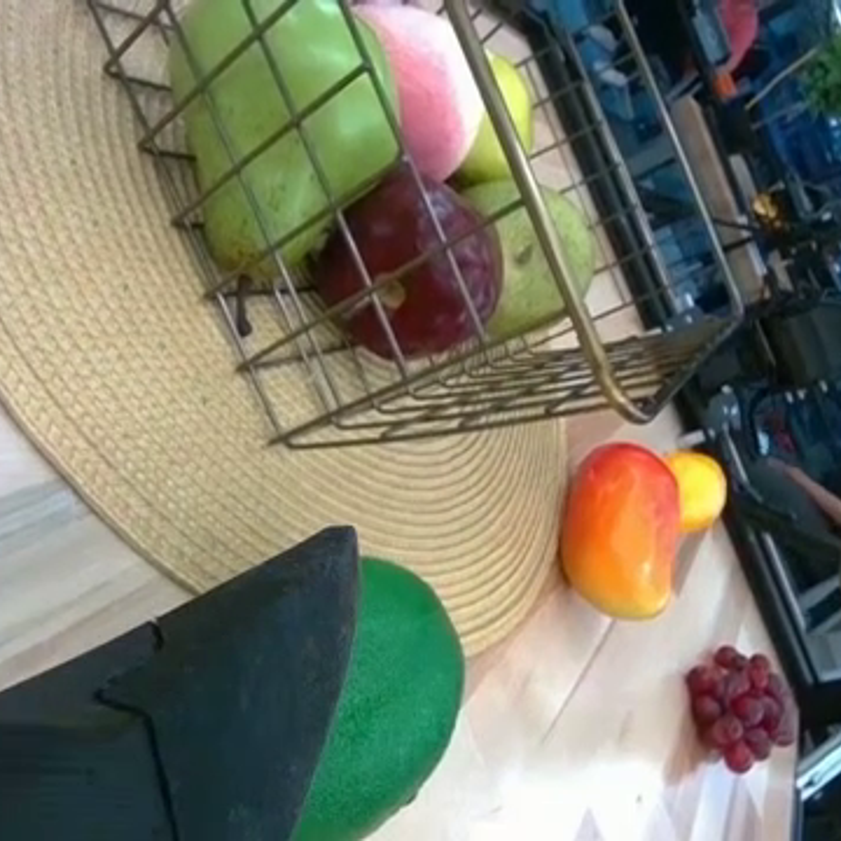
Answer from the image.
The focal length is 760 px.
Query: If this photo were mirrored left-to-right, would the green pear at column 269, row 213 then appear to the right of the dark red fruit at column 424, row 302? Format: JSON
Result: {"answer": "yes"}
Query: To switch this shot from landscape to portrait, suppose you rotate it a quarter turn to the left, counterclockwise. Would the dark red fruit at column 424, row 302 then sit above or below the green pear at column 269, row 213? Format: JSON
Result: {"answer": "above"}
